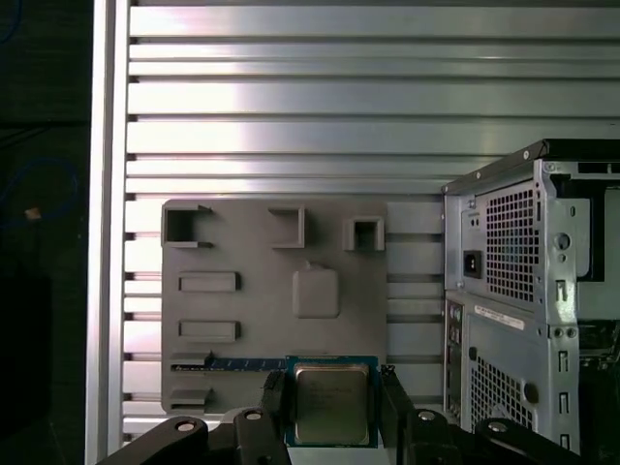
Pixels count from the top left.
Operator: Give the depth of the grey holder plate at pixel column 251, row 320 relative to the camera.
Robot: 371 mm.
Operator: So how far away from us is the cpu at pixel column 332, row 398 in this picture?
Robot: 148 mm.
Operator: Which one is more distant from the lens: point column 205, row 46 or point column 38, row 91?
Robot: Point column 38, row 91.
